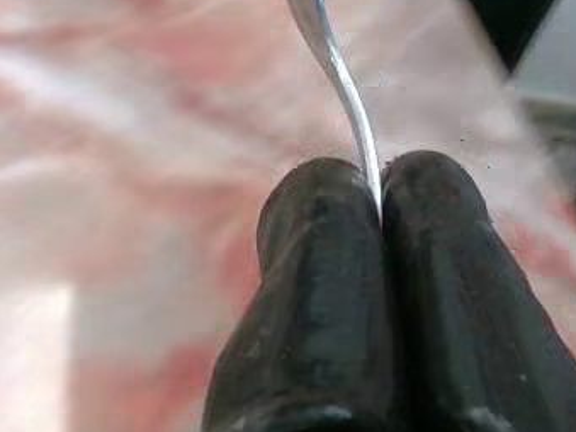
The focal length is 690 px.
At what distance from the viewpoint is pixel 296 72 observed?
0.311 m

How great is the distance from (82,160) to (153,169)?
0.024 metres

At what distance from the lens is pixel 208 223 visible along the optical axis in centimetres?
23.8

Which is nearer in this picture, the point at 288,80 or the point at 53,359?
the point at 53,359

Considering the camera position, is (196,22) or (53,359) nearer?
(53,359)

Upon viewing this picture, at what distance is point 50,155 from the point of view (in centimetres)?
24.0

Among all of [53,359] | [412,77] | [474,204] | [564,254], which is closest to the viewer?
[474,204]

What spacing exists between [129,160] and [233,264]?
0.055m

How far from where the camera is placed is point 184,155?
10.10 inches

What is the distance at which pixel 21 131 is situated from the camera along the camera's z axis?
24.4 centimetres

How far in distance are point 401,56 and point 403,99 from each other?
36 millimetres

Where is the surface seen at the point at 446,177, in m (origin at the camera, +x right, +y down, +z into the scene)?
(0.021, -0.005, 0.088)

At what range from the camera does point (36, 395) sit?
181 mm

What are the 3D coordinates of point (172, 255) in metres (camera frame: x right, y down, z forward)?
(-0.037, 0.013, 0.225)

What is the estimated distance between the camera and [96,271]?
213 millimetres

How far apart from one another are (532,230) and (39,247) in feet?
0.638

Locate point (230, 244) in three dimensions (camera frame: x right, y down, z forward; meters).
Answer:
(-0.019, 0.010, 0.234)

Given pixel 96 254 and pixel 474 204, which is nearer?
pixel 474 204

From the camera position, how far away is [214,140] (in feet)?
0.875

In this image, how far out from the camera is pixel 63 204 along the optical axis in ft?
0.746

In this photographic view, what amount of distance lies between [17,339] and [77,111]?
0.098 metres

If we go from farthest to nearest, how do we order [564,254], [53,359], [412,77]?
[412,77] > [564,254] > [53,359]

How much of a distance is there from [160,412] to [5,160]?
0.339ft
